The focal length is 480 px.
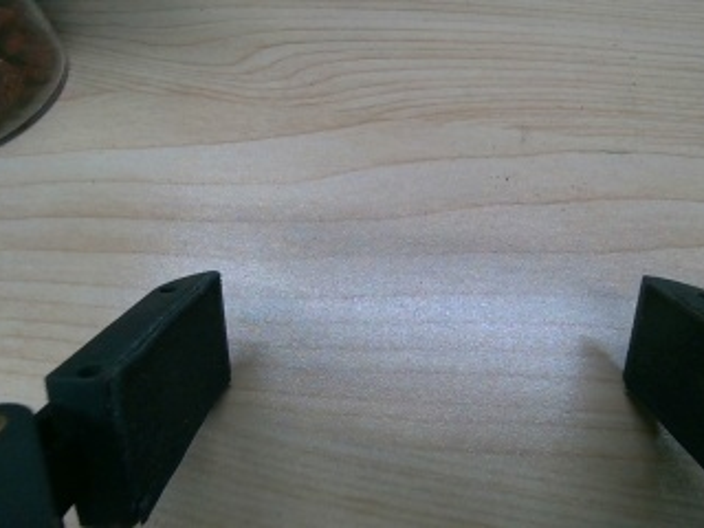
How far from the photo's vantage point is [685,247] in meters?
0.11

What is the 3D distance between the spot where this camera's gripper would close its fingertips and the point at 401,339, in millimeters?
14

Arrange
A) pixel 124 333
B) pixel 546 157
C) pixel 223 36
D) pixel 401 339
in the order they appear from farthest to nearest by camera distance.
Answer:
pixel 223 36
pixel 546 157
pixel 401 339
pixel 124 333

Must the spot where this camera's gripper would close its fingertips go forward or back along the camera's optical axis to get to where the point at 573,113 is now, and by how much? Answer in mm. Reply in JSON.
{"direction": "forward", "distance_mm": 21}

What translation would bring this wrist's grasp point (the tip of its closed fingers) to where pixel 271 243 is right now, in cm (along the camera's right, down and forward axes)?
(-3.6, -1.1, 0.5)

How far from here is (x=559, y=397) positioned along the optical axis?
0.10 m

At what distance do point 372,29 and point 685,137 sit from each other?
0.324 ft

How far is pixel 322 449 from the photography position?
0.305 feet

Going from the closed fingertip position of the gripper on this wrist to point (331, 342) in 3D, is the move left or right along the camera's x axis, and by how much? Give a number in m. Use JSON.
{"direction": "left", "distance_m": 0.021}

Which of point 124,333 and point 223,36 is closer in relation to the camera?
point 124,333

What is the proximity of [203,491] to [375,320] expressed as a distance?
0.154 feet

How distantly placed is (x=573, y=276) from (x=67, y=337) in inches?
4.48

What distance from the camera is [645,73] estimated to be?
0.14 metres

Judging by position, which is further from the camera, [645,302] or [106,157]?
[106,157]

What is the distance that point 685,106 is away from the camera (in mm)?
131

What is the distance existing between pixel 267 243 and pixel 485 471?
0.227 ft

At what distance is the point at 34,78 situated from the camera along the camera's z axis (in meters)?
0.14

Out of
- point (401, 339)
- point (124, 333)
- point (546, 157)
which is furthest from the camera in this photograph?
point (546, 157)

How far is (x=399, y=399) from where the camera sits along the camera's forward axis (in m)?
0.10

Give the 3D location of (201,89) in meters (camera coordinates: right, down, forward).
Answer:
(-0.044, -0.051, 0.144)

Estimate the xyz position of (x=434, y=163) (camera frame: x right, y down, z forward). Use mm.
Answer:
(22, -27, 126)

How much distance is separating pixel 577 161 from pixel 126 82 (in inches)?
5.19

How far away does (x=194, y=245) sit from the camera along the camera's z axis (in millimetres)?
117

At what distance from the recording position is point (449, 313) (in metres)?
0.10

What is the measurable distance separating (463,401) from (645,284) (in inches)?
1.60

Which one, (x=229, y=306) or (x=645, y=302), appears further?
(x=229, y=306)

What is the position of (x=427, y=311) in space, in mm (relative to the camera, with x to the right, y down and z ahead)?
(17, 11, 106)
